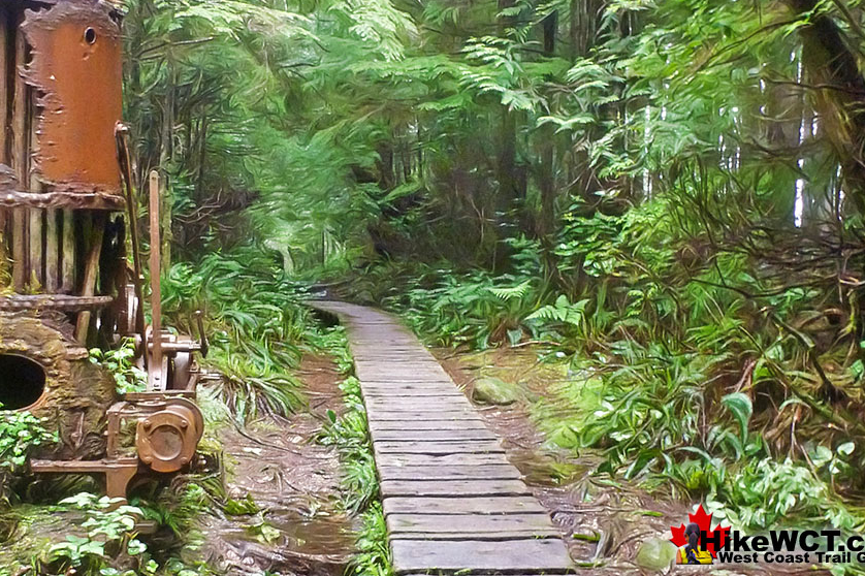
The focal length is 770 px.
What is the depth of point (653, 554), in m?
4.17
